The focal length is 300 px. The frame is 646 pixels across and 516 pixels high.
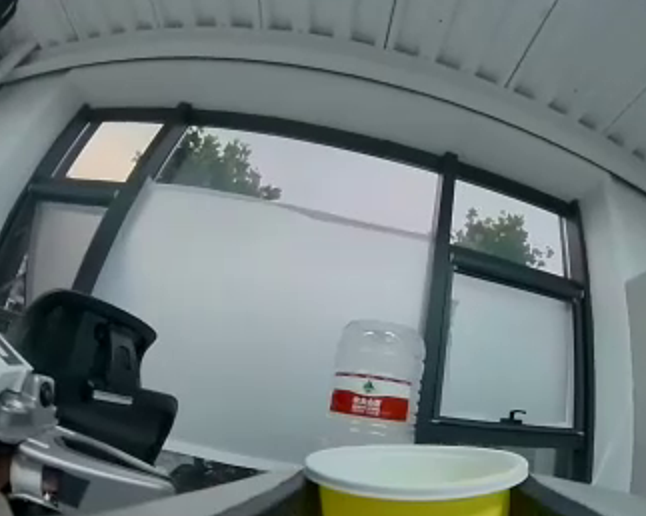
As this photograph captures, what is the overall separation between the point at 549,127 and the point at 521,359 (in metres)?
1.301

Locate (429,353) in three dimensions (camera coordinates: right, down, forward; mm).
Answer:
(447, 403, 1202)

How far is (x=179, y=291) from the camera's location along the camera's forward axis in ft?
4.677

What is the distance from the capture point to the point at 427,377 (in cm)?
115.3

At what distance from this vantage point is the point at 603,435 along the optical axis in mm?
846

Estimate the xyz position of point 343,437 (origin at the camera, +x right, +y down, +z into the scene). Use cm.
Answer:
(2.8, 39.8, 61.0)

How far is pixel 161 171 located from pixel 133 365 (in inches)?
58.39

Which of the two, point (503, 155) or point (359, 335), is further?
point (503, 155)

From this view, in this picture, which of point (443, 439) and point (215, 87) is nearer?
point (443, 439)

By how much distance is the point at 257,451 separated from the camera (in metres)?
1.101

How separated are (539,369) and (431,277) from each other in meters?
0.731

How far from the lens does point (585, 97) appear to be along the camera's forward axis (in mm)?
1274

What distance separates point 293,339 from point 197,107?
5.274 feet

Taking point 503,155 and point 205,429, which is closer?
point 205,429

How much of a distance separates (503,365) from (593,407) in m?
0.550

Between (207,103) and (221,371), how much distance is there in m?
1.593

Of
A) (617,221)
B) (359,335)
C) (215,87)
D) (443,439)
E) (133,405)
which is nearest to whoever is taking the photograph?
(133,405)

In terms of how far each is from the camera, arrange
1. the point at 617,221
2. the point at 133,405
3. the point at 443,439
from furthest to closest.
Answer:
the point at 617,221 > the point at 443,439 > the point at 133,405

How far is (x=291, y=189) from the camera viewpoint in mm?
1653

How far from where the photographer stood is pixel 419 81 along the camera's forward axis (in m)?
1.471

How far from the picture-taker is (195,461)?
1110 millimetres

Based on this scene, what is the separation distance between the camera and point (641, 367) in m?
0.785

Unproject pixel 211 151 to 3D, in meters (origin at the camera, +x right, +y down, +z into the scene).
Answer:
(-0.650, -0.617, 1.803)
